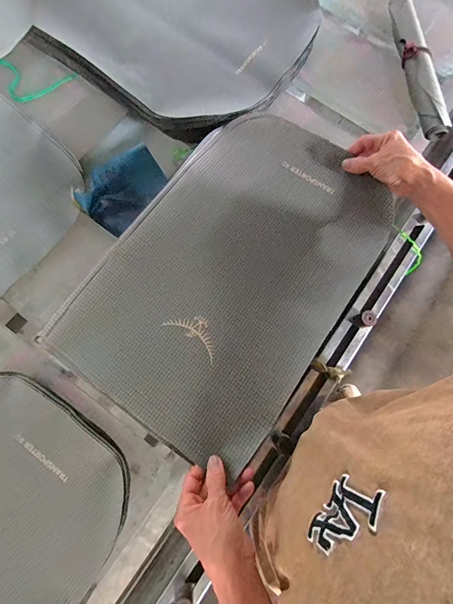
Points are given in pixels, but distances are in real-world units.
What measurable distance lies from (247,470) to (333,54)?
0.801 metres

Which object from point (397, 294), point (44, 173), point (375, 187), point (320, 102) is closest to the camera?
point (375, 187)

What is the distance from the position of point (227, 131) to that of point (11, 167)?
396mm

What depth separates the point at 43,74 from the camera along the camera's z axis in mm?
627

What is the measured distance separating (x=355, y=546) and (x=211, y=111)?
0.633m

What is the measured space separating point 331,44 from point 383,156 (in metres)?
0.414

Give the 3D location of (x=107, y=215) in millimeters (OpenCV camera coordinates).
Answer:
(-216, -159, 592)

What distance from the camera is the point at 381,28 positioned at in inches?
27.08

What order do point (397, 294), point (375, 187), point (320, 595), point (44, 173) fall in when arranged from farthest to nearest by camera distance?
point (397, 294), point (44, 173), point (375, 187), point (320, 595)

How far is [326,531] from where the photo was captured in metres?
0.272

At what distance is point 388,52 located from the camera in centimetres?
66.0

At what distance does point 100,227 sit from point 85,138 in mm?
186

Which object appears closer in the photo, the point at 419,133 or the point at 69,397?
the point at 69,397

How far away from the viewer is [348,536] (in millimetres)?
250

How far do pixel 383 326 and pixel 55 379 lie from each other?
116.7 centimetres

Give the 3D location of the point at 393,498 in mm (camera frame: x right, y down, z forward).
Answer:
(119, 139, 234)

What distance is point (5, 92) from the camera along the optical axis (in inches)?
24.23

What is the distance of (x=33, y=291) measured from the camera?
552 millimetres

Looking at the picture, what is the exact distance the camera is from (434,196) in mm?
425

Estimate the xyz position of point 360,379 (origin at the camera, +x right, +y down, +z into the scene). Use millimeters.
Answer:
(508, 291, 1231)

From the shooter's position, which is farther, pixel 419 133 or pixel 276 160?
pixel 419 133

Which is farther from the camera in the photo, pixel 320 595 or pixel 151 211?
pixel 151 211

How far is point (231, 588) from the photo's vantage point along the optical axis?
1.071 ft
